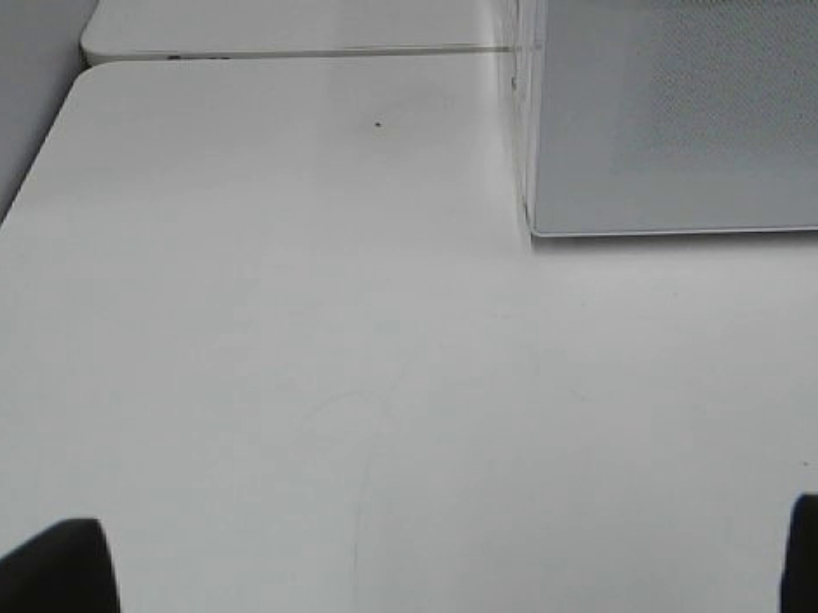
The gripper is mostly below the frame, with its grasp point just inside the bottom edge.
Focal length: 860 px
Relative to my gripper, is the microwave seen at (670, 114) on the left or the right?
Answer: right
Is the microwave still farther away than 83 cm along the line the tool tip is pointing?
Answer: no
on the wrist cam picture how far up or down is the microwave from where the fingers aim
I need it in centimeters. Positive means up.
Answer: 4.2
